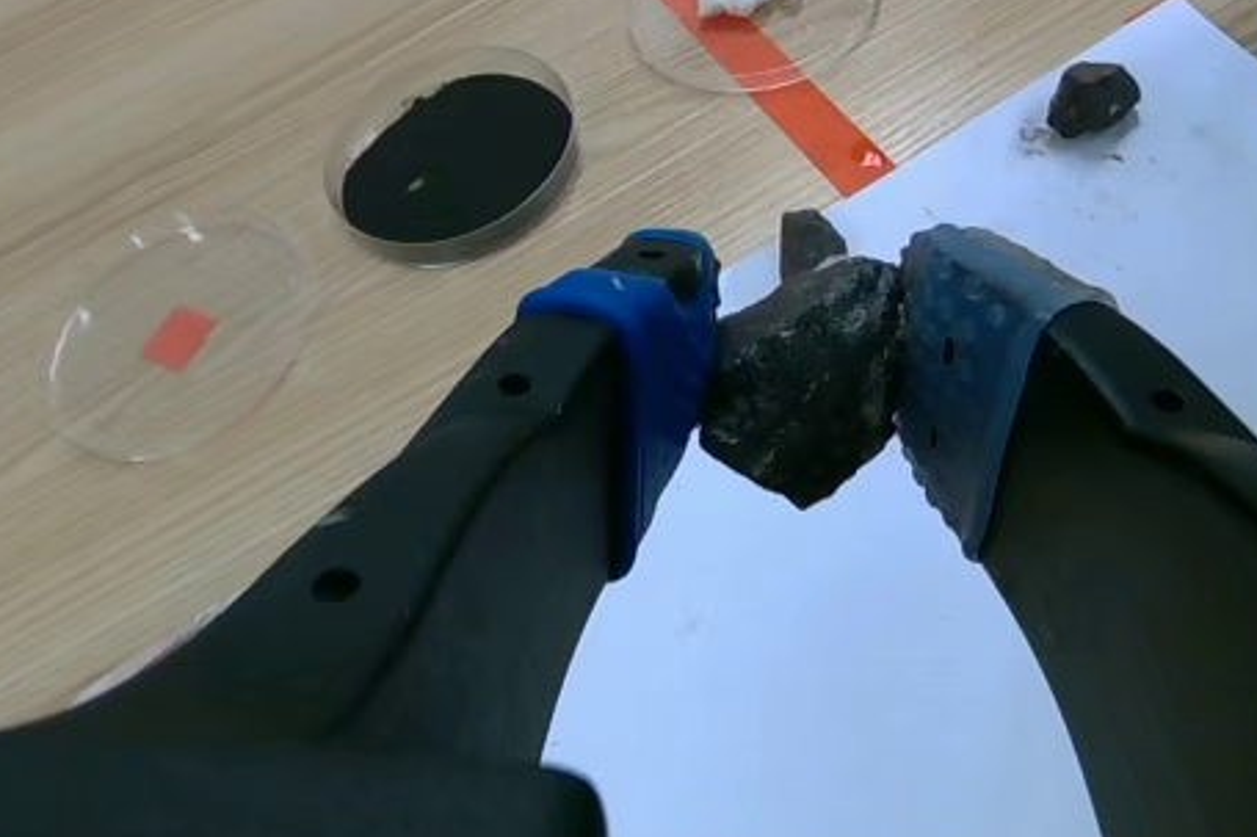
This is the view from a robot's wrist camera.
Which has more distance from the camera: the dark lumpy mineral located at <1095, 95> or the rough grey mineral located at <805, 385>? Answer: dark lumpy mineral
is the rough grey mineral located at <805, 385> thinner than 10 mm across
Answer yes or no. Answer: no
